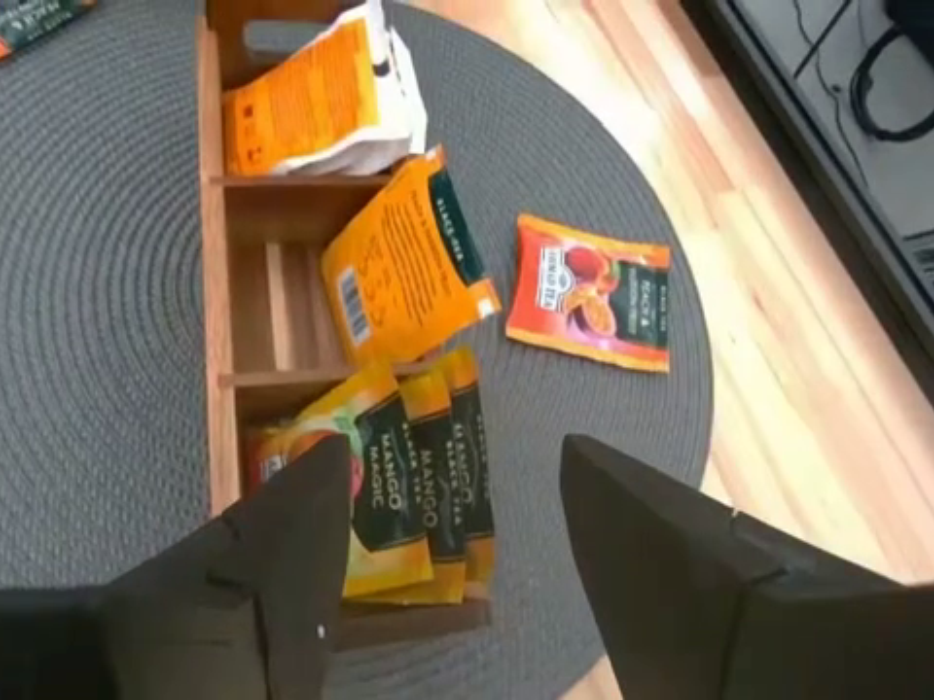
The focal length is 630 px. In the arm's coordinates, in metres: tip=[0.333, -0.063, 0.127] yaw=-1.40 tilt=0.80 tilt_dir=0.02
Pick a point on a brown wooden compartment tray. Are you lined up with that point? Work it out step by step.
Brown wooden compartment tray: at (273, 216)
Spot straight below the gripper: (397, 532)
Offset right in the image ≈ -0.047 m
Offset up in the image ≈ 0.124 m
Image right, in the arm's axes = (cos(yaw), sin(yaw)) = (cos(-1.40), sin(-1.40)) = (0.170, -0.985)
Image up, in the arm's axes = (-sin(yaw), cos(yaw)) = (0.985, 0.170)
Move = offset right * image right + offset up * image up = -0.047 * (0.170, -0.985) + 0.124 * (0.985, 0.170) = (0.114, 0.067) m
New position = tip + move = (0.333, -0.063) + (0.114, 0.067) = (0.447, 0.004) m
Distance to move = sqrt(0.114^2 + 0.067^2) = 0.132 m
Lined up (within 0.02 m)? 0.132 >= 0.02, so no
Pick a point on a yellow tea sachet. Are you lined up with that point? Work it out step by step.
Yellow tea sachet: at (411, 290)
Spot straight below the gripper: (397, 532)
Offset right in the image ≈ 0.005 m
Offset up in the image ≈ 0.081 m
Image right, in the arm's axes = (cos(yaw), sin(yaw)) = (cos(-1.40), sin(-1.40)) = (0.170, -0.985)
Image up, in the arm's axes = (-sin(yaw), cos(yaw)) = (0.985, 0.170)
Move = offset right * image right + offset up * image up = 0.005 * (0.170, -0.985) + 0.081 * (0.985, 0.170) = (0.081, 0.009) m
New position = tip + move = (0.333, -0.063) + (0.081, 0.009) = (0.414, -0.054) m
Distance to move = sqrt(0.081^2 + 0.009^2) = 0.081 m
Lined up (within 0.02 m)? 0.081 >= 0.02, so no
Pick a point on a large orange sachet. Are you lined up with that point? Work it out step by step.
Large orange sachet: at (592, 279)
Spot straight below the gripper: (397, 532)
Offset right in the image ≈ 0.098 m
Offset up in the image ≈ 0.125 m
Image right, in the arm's axes = (cos(yaw), sin(yaw)) = (cos(-1.40), sin(-1.40)) = (0.170, -0.985)
Image up, in the arm's axes = (-sin(yaw), cos(yaw)) = (0.985, 0.170)
Move = offset right * image right + offset up * image up = 0.098 * (0.170, -0.985) + 0.125 * (0.985, 0.170) = (0.140, -0.075) m
New position = tip + move = (0.333, -0.063) + (0.140, -0.075) = (0.473, -0.138) m
Distance to move = sqrt(0.140^2 + (-0.075)^2) = 0.159 m
Lined up (within 0.02 m)? 0.159 >= 0.02, so no
